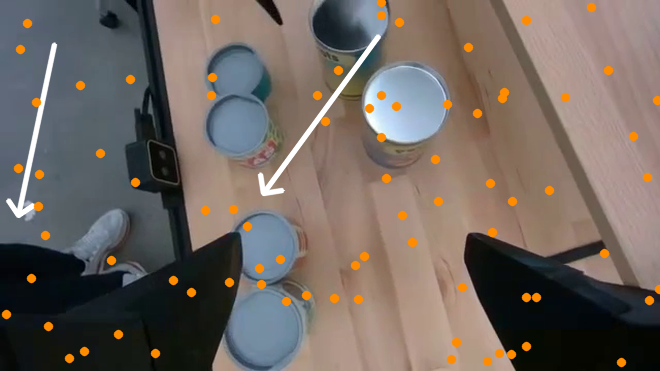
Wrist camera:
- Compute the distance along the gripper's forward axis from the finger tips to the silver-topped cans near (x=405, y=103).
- About 6.8 in
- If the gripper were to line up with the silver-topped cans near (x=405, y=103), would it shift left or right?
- Right
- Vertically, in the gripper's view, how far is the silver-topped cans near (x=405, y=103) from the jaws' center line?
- Up by 1.0 in
